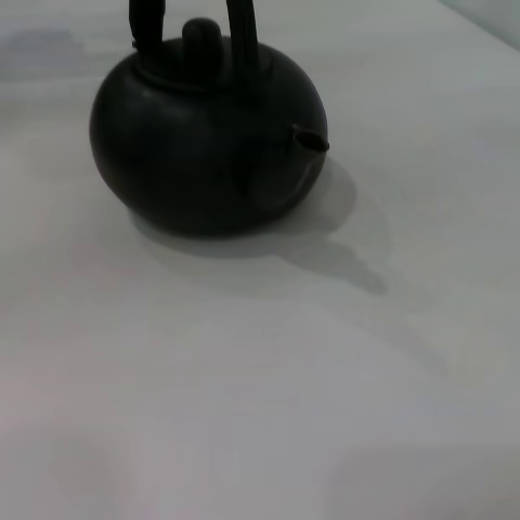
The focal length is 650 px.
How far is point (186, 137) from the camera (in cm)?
32.0
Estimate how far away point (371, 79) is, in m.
0.542
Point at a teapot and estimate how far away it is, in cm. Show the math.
Location: (206, 142)
Edge pixels: (90, 118), (326, 118)
Span in pixels = 326 − 90 = 236 px
True span ≈ 12.5 cm
Depth = focal length × true span ÷ span in pixels = 650 × 12.5 ÷ 236 = 34.4 cm
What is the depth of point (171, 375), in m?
0.298
